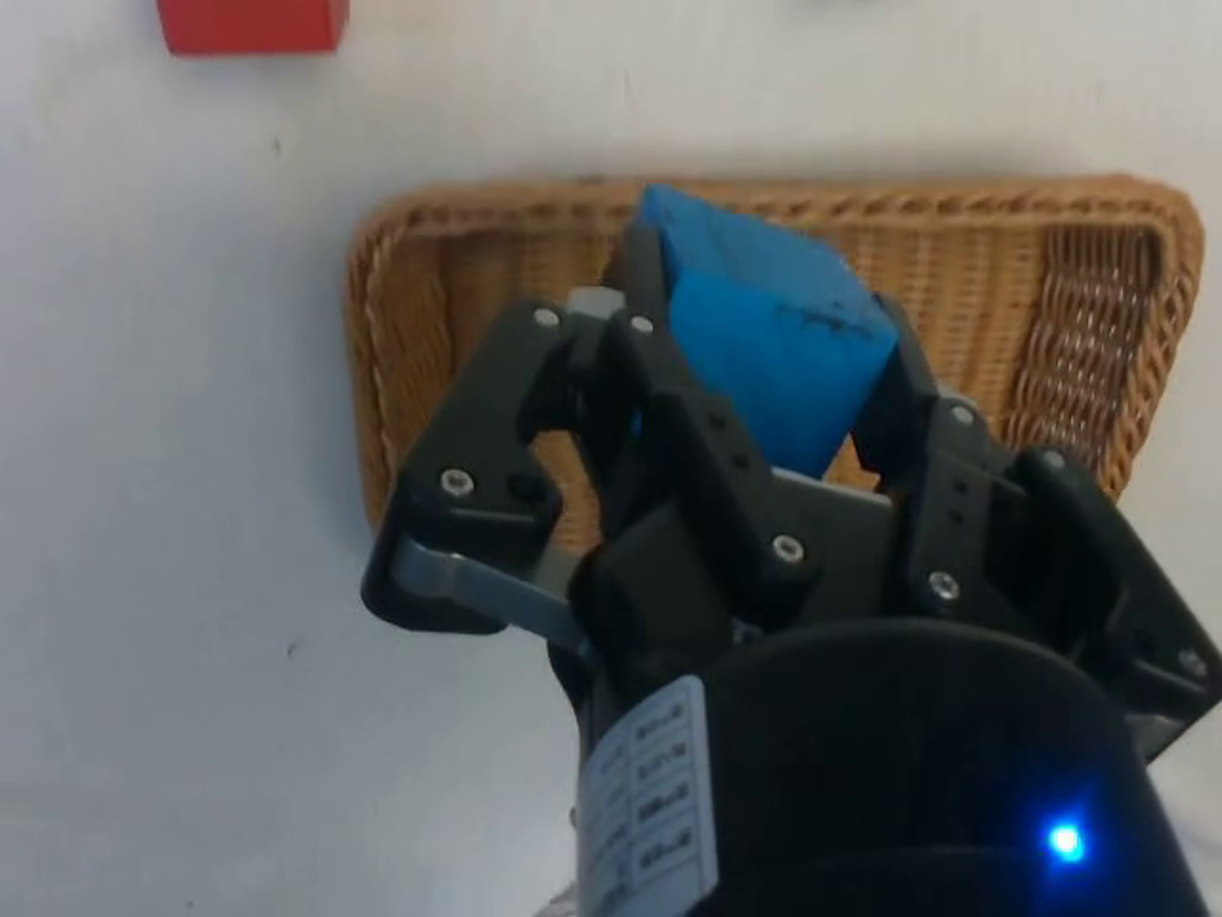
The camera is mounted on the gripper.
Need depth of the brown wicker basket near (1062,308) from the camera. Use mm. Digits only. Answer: 467
